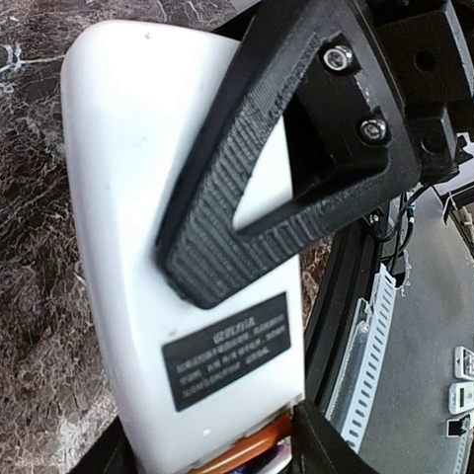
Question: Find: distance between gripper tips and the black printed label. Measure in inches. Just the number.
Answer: 1.4

